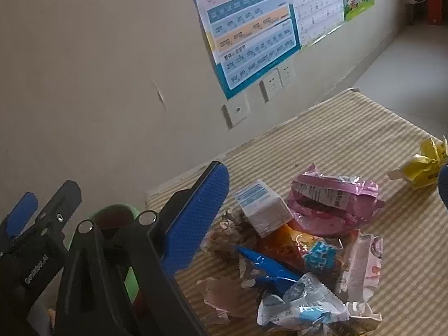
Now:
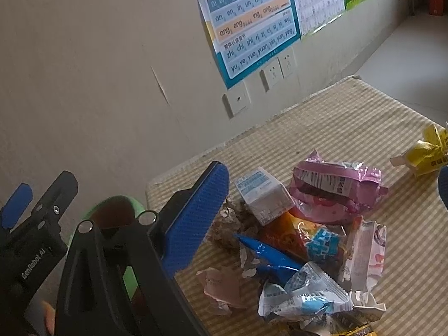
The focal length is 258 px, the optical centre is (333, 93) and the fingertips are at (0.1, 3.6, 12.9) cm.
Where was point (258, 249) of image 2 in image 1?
[256, 261]
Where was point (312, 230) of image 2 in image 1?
[310, 243]
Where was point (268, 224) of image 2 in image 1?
[266, 236]
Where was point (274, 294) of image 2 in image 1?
[272, 304]
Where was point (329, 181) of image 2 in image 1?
[327, 194]
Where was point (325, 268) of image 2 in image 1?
[322, 279]
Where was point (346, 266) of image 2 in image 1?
[343, 277]
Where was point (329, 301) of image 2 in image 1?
[326, 312]
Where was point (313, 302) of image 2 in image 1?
[310, 312]
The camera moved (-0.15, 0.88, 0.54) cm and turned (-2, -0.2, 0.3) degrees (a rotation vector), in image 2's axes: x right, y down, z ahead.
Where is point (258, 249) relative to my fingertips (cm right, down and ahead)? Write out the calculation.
Match in image 1: (256, 261)
Lens distortion: too large to triangulate
Estimated depth ≈ 23.6 cm
Right of the camera ≈ -8.2 cm
Down from the camera ≈ 17.1 cm
Offset = (right, down, depth) − fingertips = (-8.2, 17.1, 23.6) − (0.1, 3.6, 12.9) = (-8.3, 13.5, 10.7) cm
Between the fingers? no
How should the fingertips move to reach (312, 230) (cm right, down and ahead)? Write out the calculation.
Match in image 1: (310, 243)
Lens distortion: too large to triangulate
Estimated depth ≈ 26.7 cm
Right of the camera ≈ -2.4 cm
Down from the camera ≈ 15.8 cm
Offset = (right, down, depth) − fingertips = (-2.4, 15.8, 26.7) − (0.1, 3.6, 12.9) = (-2.5, 12.2, 13.8) cm
Between the fingers? no
